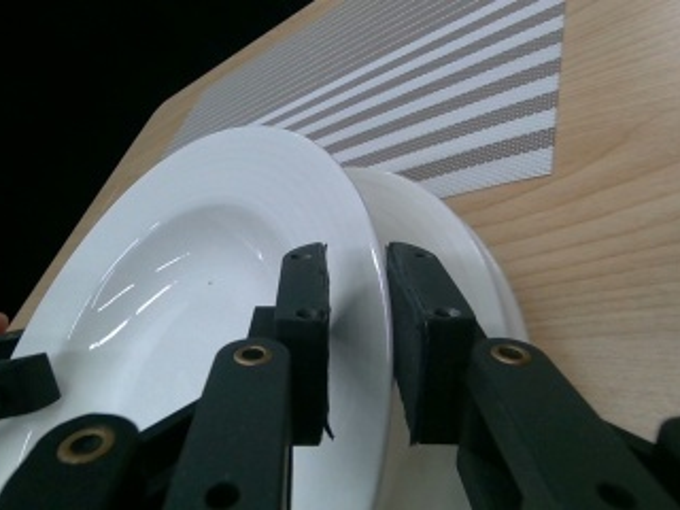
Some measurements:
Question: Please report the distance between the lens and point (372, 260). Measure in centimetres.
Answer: 9.8

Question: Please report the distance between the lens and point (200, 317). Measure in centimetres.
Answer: 19.1

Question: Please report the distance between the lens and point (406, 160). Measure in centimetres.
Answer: 24.5

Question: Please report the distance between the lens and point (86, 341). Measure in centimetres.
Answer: 20.8

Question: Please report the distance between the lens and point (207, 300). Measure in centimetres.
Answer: 19.2

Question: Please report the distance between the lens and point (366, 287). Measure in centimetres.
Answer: 9.7

